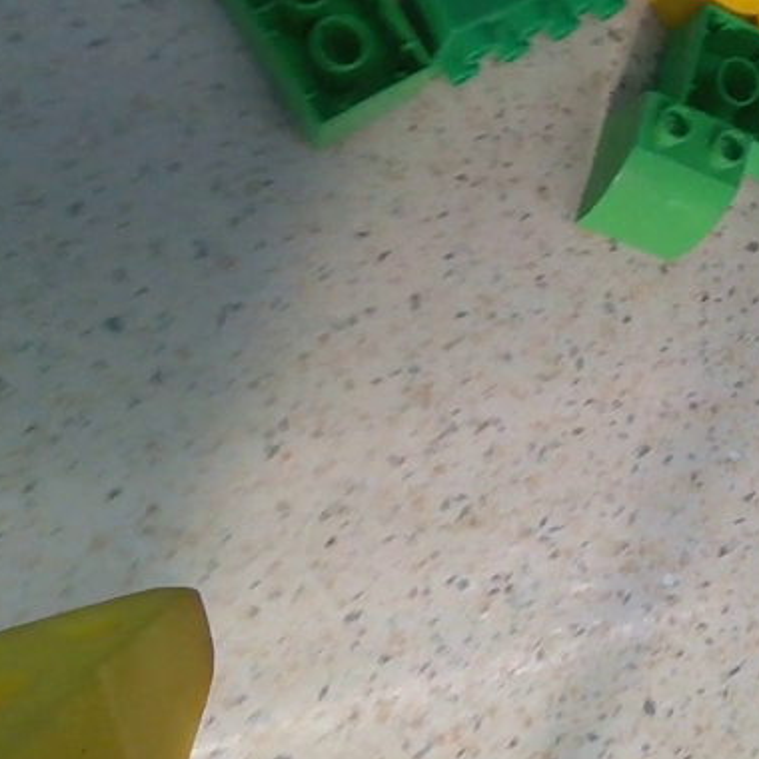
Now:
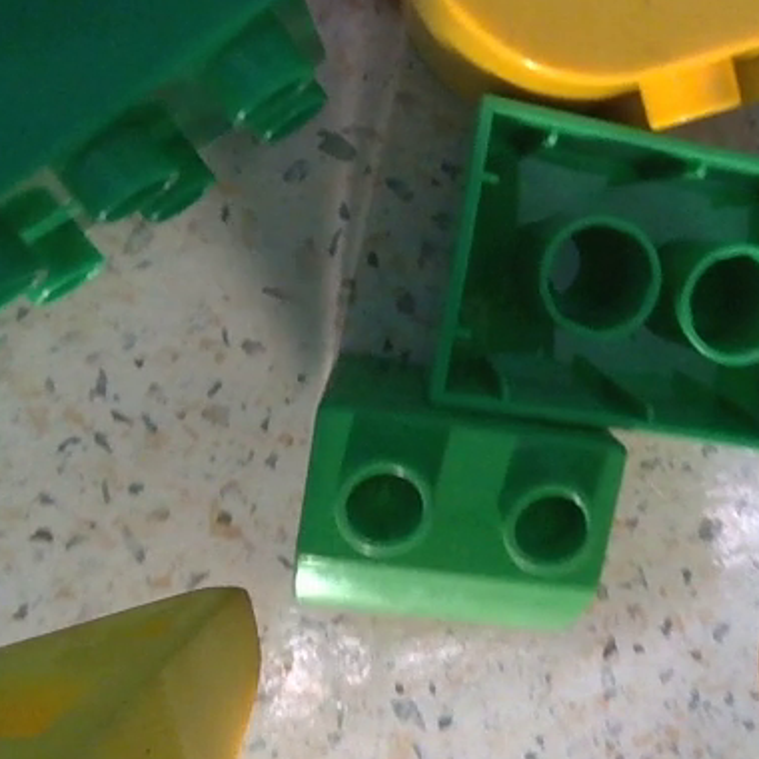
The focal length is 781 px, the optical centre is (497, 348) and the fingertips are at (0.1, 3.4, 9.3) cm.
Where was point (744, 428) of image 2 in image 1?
out of view
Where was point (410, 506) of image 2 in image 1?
[683, 127]
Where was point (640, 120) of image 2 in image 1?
[756, 24]
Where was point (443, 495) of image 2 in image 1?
[694, 127]
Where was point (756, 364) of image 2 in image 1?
out of view
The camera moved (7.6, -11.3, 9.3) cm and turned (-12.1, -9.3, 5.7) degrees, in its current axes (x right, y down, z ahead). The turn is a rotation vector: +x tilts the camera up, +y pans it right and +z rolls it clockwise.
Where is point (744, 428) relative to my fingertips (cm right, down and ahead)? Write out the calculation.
In image 1: out of view, so can't triangulate
Estimated depth ≈ 8.9 cm
Right of the camera = (x - centre x) × depth / focal length = (744 - 497) × 8.9 / 781 = 2.8 cm
Down from the camera = (y - centre y) × depth / focal length = (428 - 348) × 8.9 / 781 = 0.9 cm
Offset = (right, down, depth) - fingertips = (2.8, 0.9, 8.9) - (0.1, 3.4, 9.3) = (2.7, -2.5, -0.4) cm
Between the fingers? no
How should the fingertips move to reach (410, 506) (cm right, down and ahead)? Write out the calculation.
In image 1: (683, 127)
Lens distortion: small
Without the rotation = (683, 127) rotated by (12.1, 9.3, -5.7) degrees = (813, -112)
Parallax in y = -112 - 506 = -618 px
Pixels from centre = -112 - 348 = -460 px
Depth = (focal length × move down - pixels from centre × move ahead) / parallax = (781 × (-11.3) - (-460) × 9.3) / (-618) = (-8825.3 - (-4278)) / (-618) = -4547.3 / (-618) = 7.4 cm
Right of the camera = (x - centre x) × depth / focal length = (410 - 497) × 7.4 / 781 = -0.8 cm
Down from the camera = (y - centre y) × depth / focal length = (506 - 348) × 7.4 / 781 = 1.5 cm
Offset = (right, down, depth) - fingertips = (-0.8, 1.5, 7.4) - (0.1, 3.4, 9.3) = (-0.9, -1.9, -1.9) cm
Between the fingers? no
